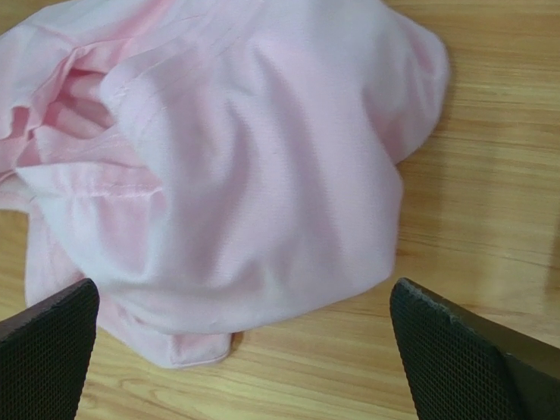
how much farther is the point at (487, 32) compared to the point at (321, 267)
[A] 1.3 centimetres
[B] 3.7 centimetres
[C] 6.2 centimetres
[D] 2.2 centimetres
B
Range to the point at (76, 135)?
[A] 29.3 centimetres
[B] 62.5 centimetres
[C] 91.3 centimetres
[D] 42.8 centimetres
A
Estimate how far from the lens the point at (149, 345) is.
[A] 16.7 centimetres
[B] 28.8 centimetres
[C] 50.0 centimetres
B
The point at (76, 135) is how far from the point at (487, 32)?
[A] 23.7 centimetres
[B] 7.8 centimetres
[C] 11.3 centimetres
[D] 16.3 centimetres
A
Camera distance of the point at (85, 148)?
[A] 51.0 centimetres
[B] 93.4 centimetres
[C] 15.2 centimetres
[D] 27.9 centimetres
D
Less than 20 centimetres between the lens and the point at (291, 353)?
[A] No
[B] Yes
A
